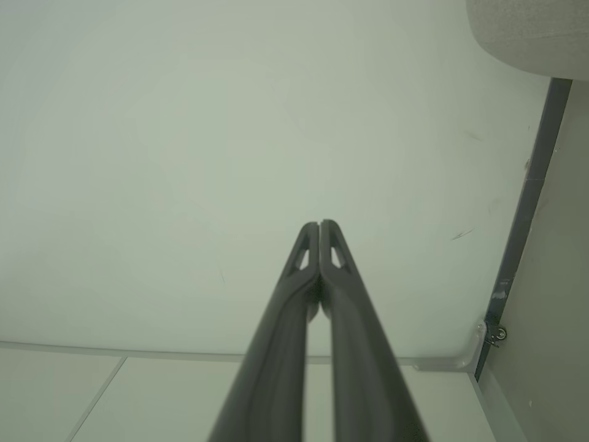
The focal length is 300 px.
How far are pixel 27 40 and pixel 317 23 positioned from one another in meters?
0.656

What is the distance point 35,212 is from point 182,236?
1.432ft

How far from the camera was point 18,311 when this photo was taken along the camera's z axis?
3.569 ft

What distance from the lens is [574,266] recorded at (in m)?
0.628

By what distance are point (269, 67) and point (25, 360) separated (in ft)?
4.296

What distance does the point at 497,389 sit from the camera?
91.3cm

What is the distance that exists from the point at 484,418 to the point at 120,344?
121.9cm

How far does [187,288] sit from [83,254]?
33.3 cm

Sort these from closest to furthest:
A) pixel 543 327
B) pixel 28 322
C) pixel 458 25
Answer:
pixel 458 25 < pixel 543 327 < pixel 28 322

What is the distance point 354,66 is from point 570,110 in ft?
1.580

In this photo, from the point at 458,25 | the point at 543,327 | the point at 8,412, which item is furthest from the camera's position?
the point at 8,412

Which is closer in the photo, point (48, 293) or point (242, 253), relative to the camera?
point (242, 253)

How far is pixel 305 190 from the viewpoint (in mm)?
790

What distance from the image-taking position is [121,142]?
0.767 metres

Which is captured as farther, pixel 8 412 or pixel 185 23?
pixel 8 412

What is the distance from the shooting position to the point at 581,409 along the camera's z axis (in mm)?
603

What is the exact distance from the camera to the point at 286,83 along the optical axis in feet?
2.207

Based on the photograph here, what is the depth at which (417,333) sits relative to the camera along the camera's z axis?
38.82 inches

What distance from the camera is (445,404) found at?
34.73 inches

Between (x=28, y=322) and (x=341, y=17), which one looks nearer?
(x=341, y=17)

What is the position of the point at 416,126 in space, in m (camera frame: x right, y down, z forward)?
(0.282, -0.220, 0.693)

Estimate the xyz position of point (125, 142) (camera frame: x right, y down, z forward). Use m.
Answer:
(-0.423, -0.198, 0.766)

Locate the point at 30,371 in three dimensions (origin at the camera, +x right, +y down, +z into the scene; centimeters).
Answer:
(-91.2, 52.2, 103.8)
